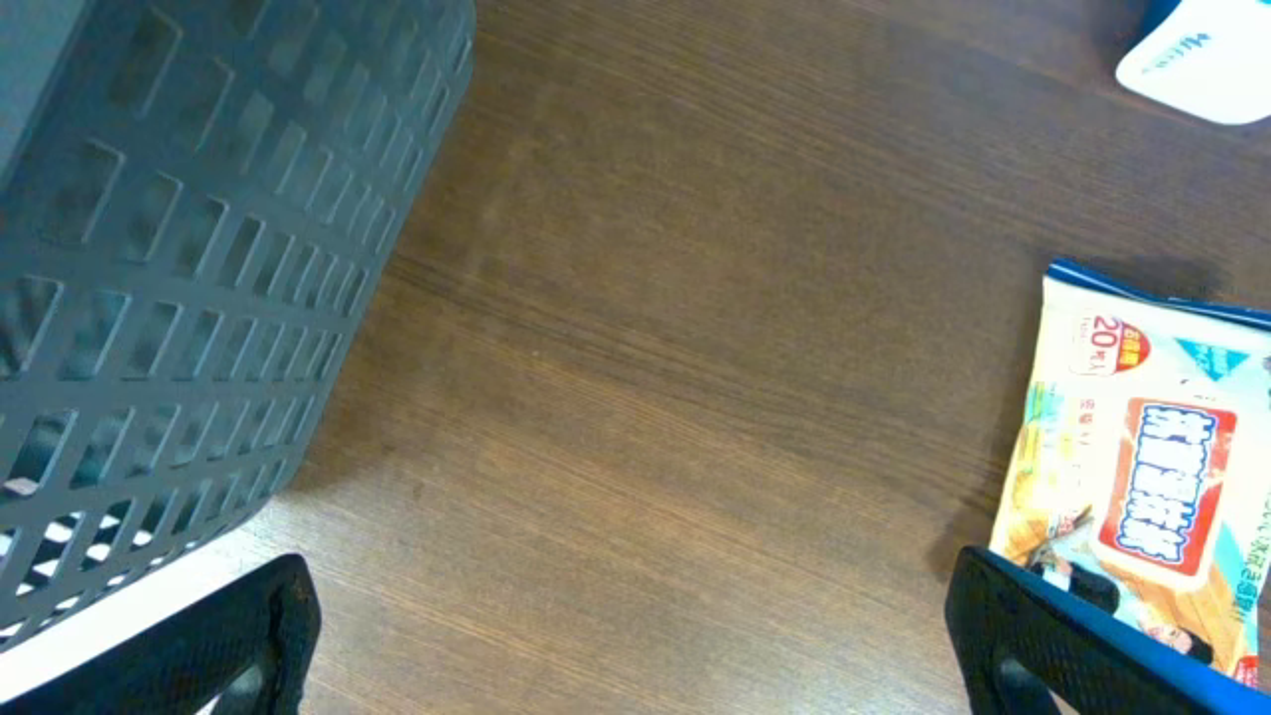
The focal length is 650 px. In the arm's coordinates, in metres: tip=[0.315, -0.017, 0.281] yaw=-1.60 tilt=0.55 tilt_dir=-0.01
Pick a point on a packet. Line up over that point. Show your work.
Packet: at (1132, 523)
Spot straight below the gripper: (638, 461)
Error right in the image ≈ 0.276 m
Error up in the image ≈ -0.031 m
Image right, in the arm's axes = (cos(yaw), sin(yaw)) = (cos(-1.60), sin(-1.60)) = (-0.029, -1.000)
Image up, in the arm's axes = (-sin(yaw), cos(yaw)) = (1.000, -0.029)
Move = error right · image right + error up · image up = 0.276 · (-0.029, -1.000) + (-0.031) · (1.000, -0.029) = (-0.039, -0.275) m
New position = tip + move = (0.315, -0.017) + (-0.039, -0.275) = (0.276, -0.292) m
Length of the move = √((-0.039)² + (-0.275)²) = 0.278 m
Lined up before moving (within 0.02 m)? 0.278 ≥ 0.02, so no
